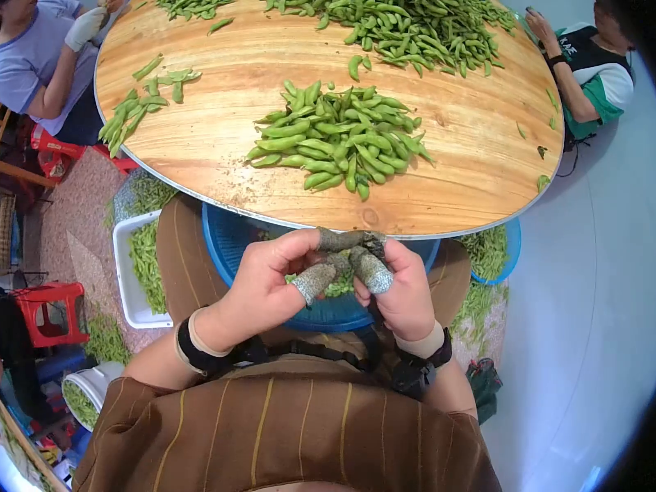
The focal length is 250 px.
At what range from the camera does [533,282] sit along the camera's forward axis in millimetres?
890

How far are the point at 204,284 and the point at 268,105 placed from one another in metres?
0.29

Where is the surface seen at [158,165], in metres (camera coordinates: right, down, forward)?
(-0.209, -0.101, 0.251)

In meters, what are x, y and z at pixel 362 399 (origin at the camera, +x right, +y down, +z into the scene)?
(0.035, 0.140, 0.200)

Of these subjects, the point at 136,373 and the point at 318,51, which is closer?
the point at 136,373

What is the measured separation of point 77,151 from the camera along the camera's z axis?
86.7cm

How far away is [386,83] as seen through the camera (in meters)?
0.29

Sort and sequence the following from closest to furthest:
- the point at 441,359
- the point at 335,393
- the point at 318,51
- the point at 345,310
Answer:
1. the point at 335,393
2. the point at 441,359
3. the point at 318,51
4. the point at 345,310

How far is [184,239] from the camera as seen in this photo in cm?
36.8

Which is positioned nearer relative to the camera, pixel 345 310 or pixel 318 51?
pixel 318 51

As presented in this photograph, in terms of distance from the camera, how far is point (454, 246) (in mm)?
429

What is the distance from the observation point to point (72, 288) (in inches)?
32.88

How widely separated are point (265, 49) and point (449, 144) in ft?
0.95

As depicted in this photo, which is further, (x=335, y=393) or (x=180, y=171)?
(x=180, y=171)

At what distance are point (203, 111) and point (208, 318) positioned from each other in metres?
0.25

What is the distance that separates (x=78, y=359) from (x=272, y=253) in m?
1.67

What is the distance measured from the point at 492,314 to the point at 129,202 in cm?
194.2

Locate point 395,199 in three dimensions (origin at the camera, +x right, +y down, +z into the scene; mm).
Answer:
(78, -53, 279)

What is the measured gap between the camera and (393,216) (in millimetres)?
278

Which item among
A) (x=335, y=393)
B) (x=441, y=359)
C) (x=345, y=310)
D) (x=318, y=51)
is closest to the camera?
(x=335, y=393)

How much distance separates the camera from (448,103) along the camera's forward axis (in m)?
0.30

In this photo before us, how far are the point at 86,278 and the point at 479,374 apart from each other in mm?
2191

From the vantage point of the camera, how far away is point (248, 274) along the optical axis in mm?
200
